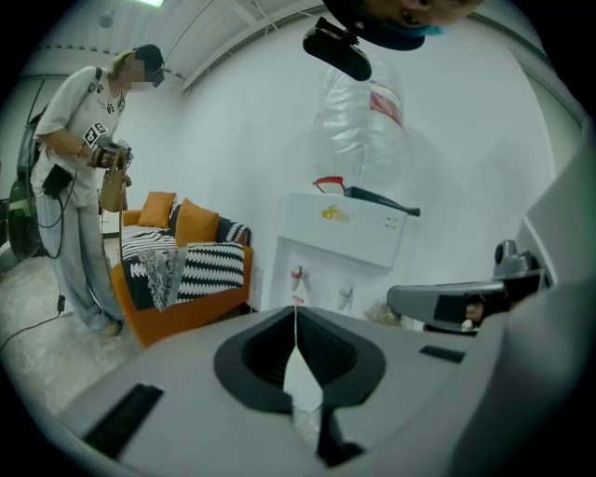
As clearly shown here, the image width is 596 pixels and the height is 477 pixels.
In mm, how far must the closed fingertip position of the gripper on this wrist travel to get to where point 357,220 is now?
182

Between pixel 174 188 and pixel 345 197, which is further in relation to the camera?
pixel 174 188

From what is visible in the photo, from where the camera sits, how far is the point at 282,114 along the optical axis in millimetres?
642

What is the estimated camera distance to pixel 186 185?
1.241 m

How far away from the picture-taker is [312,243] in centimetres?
28.0

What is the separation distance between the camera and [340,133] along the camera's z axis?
0.266 m

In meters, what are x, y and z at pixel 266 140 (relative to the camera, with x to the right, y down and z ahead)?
(-0.181, -0.572, 0.707)

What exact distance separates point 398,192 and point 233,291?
36.28 inches

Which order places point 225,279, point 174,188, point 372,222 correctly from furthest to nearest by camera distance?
1. point 174,188
2. point 225,279
3. point 372,222

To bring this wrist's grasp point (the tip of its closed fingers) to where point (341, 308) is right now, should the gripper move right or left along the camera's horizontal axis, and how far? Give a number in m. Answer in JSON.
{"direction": "right", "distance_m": 0.078}

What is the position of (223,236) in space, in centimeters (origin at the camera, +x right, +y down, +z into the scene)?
(-45.8, -1.5, 80.0)

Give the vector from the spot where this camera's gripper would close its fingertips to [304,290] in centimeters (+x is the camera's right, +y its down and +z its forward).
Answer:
(1.0, 7.6, 23.0)

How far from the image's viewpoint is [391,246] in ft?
0.706

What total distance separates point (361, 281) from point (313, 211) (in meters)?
0.179

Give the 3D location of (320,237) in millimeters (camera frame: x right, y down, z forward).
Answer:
(44, -3, 271)

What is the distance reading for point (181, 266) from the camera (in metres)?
0.438

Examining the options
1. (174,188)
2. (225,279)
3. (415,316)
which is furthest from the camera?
(174,188)

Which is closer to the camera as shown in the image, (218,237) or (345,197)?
(345,197)

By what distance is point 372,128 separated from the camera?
0.776 ft

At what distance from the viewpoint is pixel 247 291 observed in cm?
85.2

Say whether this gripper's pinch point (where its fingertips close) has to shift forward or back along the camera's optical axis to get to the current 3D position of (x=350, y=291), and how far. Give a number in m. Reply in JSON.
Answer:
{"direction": "forward", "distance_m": 0.132}

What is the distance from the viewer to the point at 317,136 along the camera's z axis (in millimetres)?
309

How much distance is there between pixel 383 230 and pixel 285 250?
0.216 m

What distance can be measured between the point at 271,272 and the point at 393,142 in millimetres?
429

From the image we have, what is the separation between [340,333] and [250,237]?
2.700 ft

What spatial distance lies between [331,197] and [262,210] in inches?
22.66

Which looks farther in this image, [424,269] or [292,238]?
[424,269]
